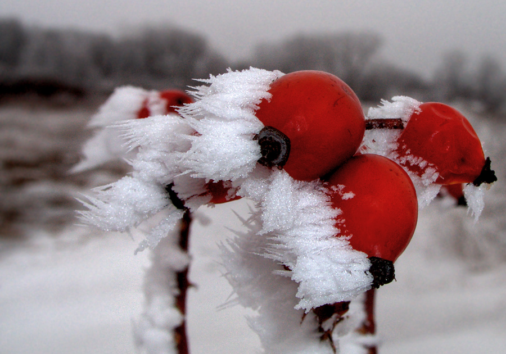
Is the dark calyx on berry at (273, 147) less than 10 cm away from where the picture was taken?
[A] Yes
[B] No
A
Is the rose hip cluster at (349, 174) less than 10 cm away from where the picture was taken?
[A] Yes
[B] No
A
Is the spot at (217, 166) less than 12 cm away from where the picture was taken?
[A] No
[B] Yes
B
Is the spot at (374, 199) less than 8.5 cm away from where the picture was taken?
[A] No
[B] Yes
B
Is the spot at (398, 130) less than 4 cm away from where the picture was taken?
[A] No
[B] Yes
A
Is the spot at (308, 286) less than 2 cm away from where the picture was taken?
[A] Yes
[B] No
B
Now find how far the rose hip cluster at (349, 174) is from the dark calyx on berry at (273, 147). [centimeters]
1.1 cm.
